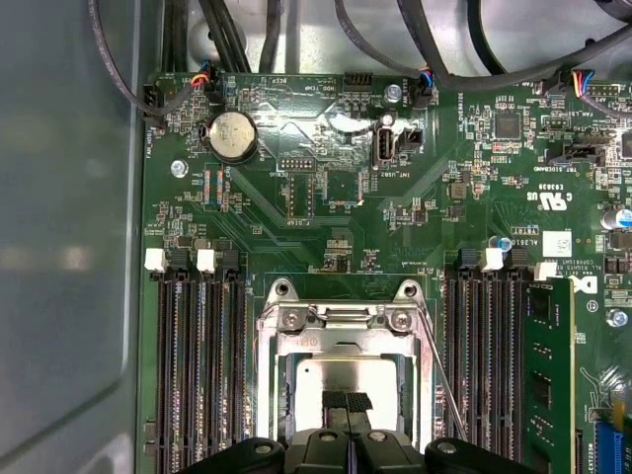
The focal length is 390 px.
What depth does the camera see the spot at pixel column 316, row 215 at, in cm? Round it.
The camera is 17 centimetres from the spot at pixel column 316, row 215.
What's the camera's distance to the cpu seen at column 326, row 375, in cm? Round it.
16 centimetres, roughly.
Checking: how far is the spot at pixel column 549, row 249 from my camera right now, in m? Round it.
About 0.17 metres.
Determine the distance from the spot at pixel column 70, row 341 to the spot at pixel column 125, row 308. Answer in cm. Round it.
Approximately 4 centimetres.
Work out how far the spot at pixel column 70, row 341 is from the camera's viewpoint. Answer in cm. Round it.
13 centimetres.
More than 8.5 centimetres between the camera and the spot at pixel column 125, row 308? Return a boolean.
True
